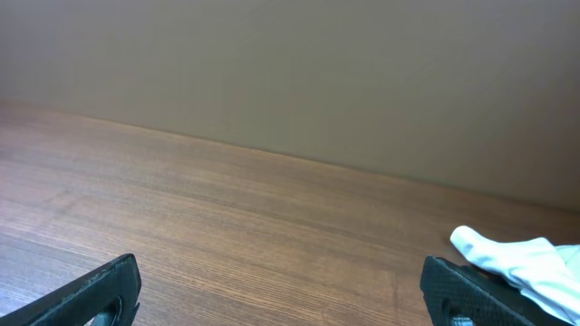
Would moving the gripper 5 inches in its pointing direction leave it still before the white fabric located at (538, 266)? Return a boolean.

True

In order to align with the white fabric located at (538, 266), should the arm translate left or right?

Right.

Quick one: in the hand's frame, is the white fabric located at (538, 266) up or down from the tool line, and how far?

Down 8.1 inches.

